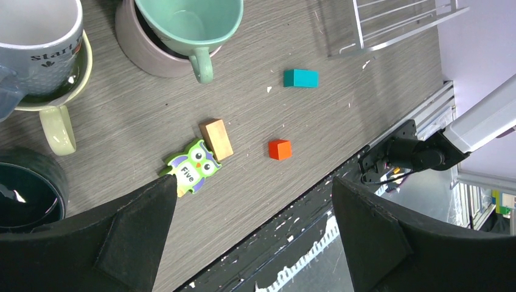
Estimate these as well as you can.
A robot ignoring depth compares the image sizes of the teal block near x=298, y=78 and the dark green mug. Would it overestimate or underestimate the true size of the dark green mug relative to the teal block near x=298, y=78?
overestimate

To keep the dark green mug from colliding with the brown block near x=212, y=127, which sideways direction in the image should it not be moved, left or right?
right

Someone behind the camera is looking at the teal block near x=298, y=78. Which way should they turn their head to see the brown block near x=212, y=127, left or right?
left

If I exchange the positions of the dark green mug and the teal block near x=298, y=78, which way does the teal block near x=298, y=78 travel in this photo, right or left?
left

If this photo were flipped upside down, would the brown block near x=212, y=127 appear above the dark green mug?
no

